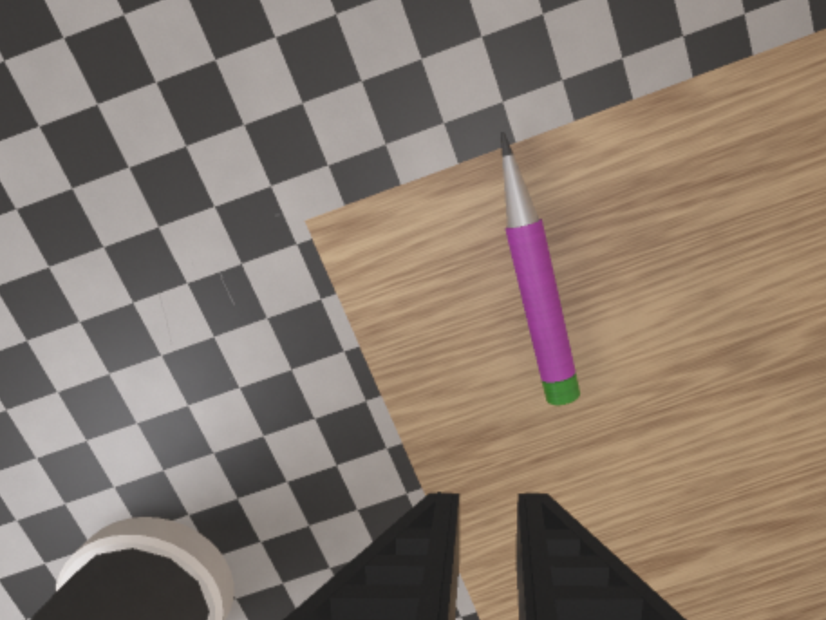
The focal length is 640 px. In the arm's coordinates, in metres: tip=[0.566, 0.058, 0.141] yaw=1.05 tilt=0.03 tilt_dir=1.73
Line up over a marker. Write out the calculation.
Marker: pixel (537, 286)
Going straight down, the gripper lands at: (479, 275)
Offset right in the image ≈ 0.029 m
Offset up in the image ≈ -0.002 m
Image right, in the arm's axes = (cos(yaw), sin(yaw)) = (cos(1.05), sin(1.05)) = (0.498, 0.867)
Image up, in the arm's axes = (-sin(yaw), cos(yaw)) = (-0.867, 0.498)
Move = offset right · image right + offset up · image up = 0.029 · (0.498, 0.867) + (-0.002) · (-0.867, 0.498) = (0.016, 0.024) m
Goal = tip + move = (0.566, 0.058) + (0.016, 0.024) = (0.582, 0.082) m
Length of the move = √(0.016² + 0.024²) = 0.029 m
Lined up to begin with (within 0.02 m)? 0.029 ≥ 0.02, so no
